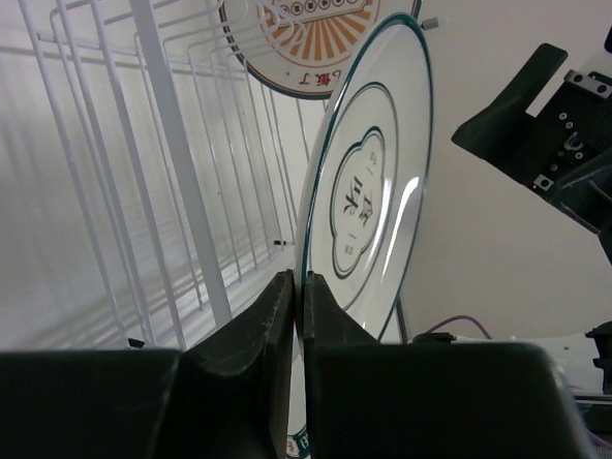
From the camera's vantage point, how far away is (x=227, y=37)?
1.274 feet

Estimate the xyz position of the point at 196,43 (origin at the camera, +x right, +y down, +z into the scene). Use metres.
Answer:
(-0.100, -0.171, 0.375)

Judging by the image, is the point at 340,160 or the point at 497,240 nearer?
the point at 340,160

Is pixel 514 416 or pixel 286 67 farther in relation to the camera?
pixel 286 67

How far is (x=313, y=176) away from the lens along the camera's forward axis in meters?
0.13

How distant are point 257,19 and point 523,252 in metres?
0.81

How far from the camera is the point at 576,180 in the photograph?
9.76 inches

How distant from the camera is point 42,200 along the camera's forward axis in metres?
0.24

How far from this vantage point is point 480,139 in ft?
0.99

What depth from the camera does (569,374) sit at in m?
0.53

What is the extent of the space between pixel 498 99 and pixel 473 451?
1.070 ft

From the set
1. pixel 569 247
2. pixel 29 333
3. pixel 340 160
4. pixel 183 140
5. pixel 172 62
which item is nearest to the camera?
pixel 340 160

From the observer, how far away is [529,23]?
2.679 ft

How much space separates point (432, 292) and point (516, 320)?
20.6cm

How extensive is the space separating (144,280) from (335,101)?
0.725 feet

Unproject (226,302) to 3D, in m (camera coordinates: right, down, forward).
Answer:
(-0.039, 0.036, 0.204)

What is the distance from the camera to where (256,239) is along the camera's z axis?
0.45m

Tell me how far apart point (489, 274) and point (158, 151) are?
867mm

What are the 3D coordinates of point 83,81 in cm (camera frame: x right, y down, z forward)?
(-14.2, -9.4, 26.0)

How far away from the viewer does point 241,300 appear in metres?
0.41

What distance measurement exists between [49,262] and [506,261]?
3.084 feet

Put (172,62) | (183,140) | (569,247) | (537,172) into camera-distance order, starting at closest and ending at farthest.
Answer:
(183,140) < (537,172) < (172,62) < (569,247)

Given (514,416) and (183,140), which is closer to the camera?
(514,416)
